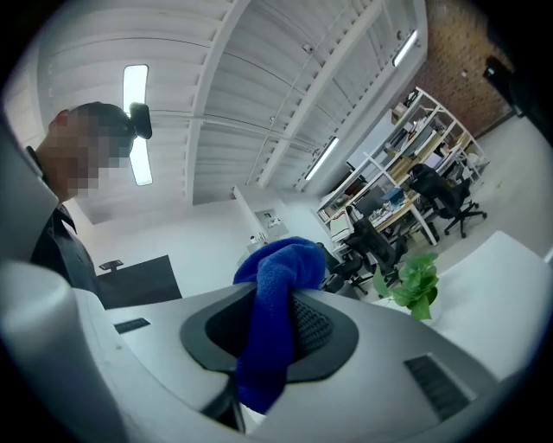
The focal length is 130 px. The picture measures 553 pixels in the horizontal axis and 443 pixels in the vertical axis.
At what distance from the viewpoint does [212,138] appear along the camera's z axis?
1566 millimetres

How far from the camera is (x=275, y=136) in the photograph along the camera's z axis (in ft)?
6.012

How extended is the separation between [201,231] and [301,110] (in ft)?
8.163

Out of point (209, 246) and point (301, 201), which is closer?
point (209, 246)

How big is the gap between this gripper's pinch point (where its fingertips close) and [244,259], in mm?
1571

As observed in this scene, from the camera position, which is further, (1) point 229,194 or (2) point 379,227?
(1) point 229,194

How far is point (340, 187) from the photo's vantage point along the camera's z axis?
2913 mm

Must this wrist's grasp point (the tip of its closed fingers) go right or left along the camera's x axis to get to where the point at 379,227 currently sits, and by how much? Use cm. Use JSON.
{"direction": "right", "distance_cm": 158.2}

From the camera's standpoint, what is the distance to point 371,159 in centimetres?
216.8

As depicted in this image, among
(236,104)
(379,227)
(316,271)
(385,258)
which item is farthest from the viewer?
(379,227)

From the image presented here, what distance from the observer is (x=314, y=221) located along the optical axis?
125.37 inches

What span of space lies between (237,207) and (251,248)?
122.5 cm

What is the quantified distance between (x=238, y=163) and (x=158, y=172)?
129.8cm

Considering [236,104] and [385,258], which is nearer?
[385,258]

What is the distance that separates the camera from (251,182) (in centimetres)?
273.5

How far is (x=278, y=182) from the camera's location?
3.223 m

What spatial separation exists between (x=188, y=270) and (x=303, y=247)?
1.872m

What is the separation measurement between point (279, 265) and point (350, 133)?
152.32 inches

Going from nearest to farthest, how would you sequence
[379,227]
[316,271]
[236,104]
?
1. [316,271]
2. [236,104]
3. [379,227]

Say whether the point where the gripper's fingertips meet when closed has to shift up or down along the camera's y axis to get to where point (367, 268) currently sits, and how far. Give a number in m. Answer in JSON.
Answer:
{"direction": "down", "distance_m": 0.539}

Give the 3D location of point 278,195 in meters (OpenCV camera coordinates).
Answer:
(0.130, -0.552, 2.982)

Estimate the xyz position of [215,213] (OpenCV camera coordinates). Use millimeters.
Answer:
(-998, -115, 2166)

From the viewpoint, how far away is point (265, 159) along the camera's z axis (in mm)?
2401

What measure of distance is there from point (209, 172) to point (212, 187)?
34.2 centimetres

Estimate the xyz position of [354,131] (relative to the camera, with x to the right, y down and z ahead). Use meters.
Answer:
(2.018, -2.195, 2.553)

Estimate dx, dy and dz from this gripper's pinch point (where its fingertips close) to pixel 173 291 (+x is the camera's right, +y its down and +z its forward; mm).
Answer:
(-840, 552, 762)

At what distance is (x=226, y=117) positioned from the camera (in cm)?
141.7
